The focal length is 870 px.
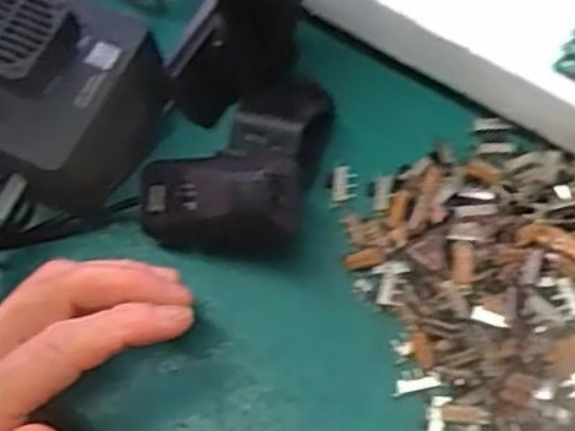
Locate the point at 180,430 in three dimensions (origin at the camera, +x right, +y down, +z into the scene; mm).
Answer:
(-43, 86, 349)

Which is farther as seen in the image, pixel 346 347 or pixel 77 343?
pixel 346 347

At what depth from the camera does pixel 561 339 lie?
31.9 centimetres

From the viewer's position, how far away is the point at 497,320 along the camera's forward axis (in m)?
0.336

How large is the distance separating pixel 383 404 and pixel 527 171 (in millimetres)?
122

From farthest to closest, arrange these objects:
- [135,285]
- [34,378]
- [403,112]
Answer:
1. [403,112]
2. [135,285]
3. [34,378]

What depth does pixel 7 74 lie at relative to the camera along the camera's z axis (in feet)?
1.154

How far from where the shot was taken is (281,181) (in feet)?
1.082

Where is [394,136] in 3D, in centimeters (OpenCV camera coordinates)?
(4.9, -3.6, 39.3)

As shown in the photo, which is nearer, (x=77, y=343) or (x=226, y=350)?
(x=77, y=343)

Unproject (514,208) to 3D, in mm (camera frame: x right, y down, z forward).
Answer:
(96, -3, 360)

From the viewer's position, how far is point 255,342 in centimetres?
36.5

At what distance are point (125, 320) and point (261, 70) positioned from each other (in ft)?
0.486

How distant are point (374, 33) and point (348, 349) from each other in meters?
0.140

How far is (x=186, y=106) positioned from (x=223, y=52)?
0.099 feet

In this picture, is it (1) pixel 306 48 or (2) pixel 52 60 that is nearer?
(2) pixel 52 60

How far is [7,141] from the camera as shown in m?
0.351

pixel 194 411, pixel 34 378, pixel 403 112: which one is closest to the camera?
pixel 34 378

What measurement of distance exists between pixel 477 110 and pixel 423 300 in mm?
98

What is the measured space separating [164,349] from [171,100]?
0.112 meters

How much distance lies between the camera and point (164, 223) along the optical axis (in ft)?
1.165

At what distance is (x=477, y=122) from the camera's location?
15.46 inches

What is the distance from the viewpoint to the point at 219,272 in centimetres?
37.7
